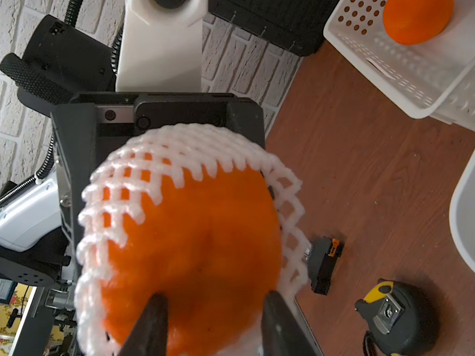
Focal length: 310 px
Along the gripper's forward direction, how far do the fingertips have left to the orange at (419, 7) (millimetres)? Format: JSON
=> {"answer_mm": 333}
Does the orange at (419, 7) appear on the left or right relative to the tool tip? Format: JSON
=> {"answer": "right"}
